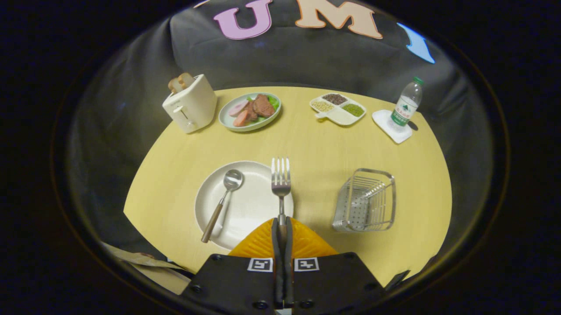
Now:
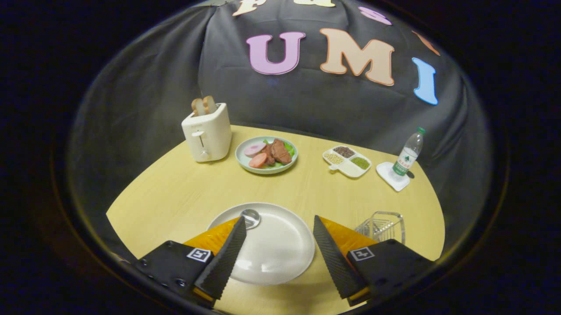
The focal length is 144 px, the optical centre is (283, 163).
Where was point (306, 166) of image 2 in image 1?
[291, 117]
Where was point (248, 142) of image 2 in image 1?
[231, 103]
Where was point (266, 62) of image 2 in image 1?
[238, 29]
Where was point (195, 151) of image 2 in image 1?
[182, 124]
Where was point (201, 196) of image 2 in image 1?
[193, 165]
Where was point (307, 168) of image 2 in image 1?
[292, 118]
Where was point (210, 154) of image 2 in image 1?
[195, 123]
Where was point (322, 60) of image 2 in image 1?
[296, 17]
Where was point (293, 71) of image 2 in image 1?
[269, 31]
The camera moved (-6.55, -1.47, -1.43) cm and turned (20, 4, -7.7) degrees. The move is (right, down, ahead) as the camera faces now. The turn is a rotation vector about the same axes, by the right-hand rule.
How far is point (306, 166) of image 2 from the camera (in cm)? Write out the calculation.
In image 1: (291, 117)
Lens distortion: too large to triangulate
Depth by eye ≈ 45.0 cm
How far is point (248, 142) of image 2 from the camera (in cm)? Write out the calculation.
In image 1: (231, 103)
Lens distortion: too large to triangulate
Depth by eye ≈ 52.2 cm
